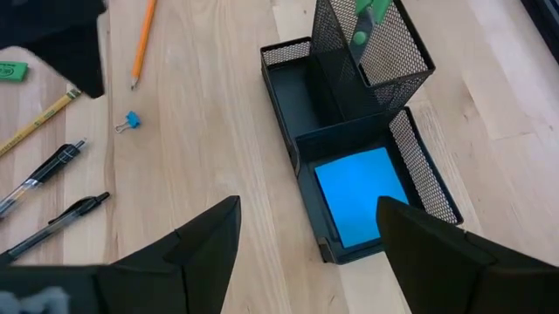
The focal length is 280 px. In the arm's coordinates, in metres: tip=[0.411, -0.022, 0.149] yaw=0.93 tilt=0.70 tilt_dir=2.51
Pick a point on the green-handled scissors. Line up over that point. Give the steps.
Green-handled scissors: pixel (367, 17)
Where the gripper would land: (294, 236)
Offset right in the picture ≈ 0.058 m
Offset up in the picture ≈ 0.164 m
Picture right, in the arm's axes = (cos(yaw), sin(yaw)) = (cos(0.93), sin(0.93)) = (0.598, 0.802)
Picture up, in the arm's axes = (-sin(yaw), cos(yaw)) = (-0.802, 0.598)
Move = offset right × picture right + offset up × picture up = 0.058 × (0.598, 0.802) + 0.164 × (-0.802, 0.598) = (-0.097, 0.145) m
New position = tip + move = (0.411, -0.022) + (-0.097, 0.145) = (0.314, 0.123) m
Length of the move = √((-0.097)² + 0.145²) = 0.174 m
Already lined up (within 0.02 m)? 0.174 ≥ 0.02, so no
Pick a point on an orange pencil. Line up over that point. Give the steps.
Orange pencil: pixel (144, 39)
Where the gripper would land: (294, 236)
Offset right in the picture ≈ -0.163 m
Offset up in the picture ≈ 0.209 m
Picture right, in the arm's axes = (cos(yaw), sin(yaw)) = (cos(0.93), sin(0.93)) = (0.598, 0.802)
Picture up, in the arm's axes = (-sin(yaw), cos(yaw)) = (-0.802, 0.598)
Move = offset right × picture right + offset up × picture up = -0.163 × (0.598, 0.802) + 0.209 × (-0.802, 0.598) = (-0.265, -0.006) m
New position = tip + move = (0.411, -0.022) + (-0.265, -0.006) = (0.146, -0.028) m
Length of the move = √((-0.265)² + (-0.006)²) = 0.265 m
Already lined up (within 0.02 m)? 0.265 ≥ 0.02, so no
